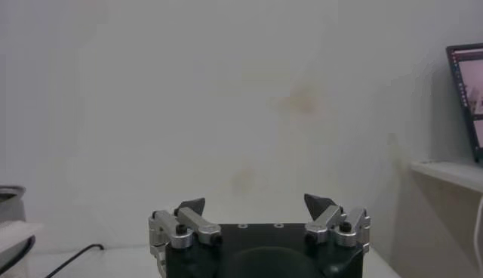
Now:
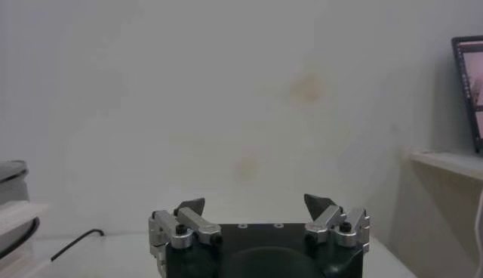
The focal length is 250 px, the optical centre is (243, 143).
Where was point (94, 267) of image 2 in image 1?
out of view
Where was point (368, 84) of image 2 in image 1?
[364, 95]
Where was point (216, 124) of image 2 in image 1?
[214, 137]
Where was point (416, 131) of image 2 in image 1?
[414, 141]
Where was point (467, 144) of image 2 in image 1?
[466, 154]
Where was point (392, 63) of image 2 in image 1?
[387, 74]
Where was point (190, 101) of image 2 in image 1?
[187, 115]
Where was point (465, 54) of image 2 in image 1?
[460, 63]
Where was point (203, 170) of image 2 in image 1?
[201, 183]
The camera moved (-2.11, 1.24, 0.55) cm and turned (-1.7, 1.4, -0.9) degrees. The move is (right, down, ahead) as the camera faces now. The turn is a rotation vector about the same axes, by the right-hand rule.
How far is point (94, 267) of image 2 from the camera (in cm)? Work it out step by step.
Match in image 1: out of view, so can't triangulate
Depth by eye ~ 47.4 cm
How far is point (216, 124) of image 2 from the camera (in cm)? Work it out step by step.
Match in image 1: (214, 137)
Lens distortion: small
Without the rotation = (214, 137) rotated by (1.7, -1.4, 0.9) degrees = (208, 129)
Disparity in x = 208 - 216 = -8 px, too small to triangulate
Depth by eye ~ 57.2 cm
